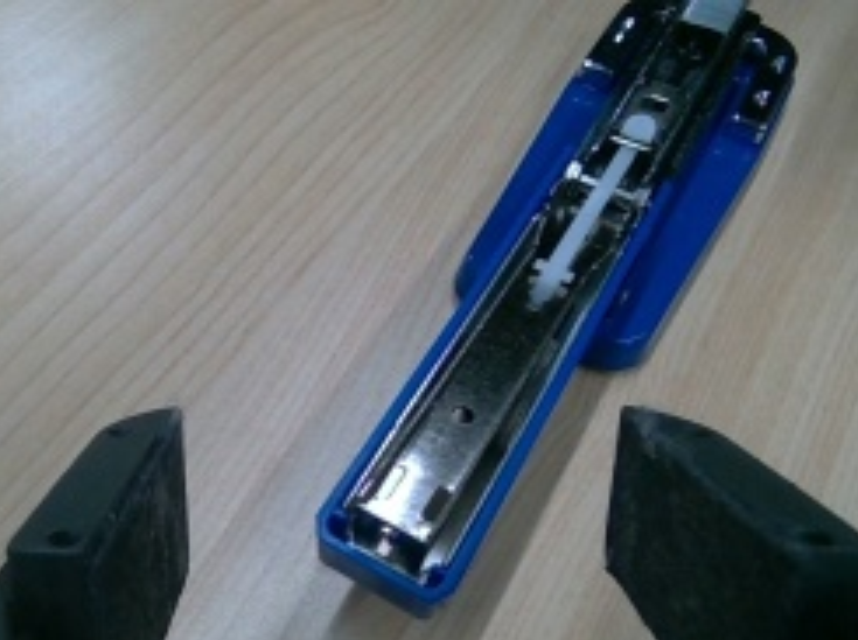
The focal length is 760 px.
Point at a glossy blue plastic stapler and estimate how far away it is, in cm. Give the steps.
Position in the image: (632, 180)
Opposite edges: (475, 247), (647, 348)
Size in pixels = sqrt((647 - 475)^2 + (348 - 247)^2) = 199 px
Real size: about 4.7 cm
Depth = focal length * real size / size in pixels = 760 * 4.7 / 199 = 17.9 cm
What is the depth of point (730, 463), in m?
0.08
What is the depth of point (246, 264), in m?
0.20
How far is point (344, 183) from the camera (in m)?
0.21
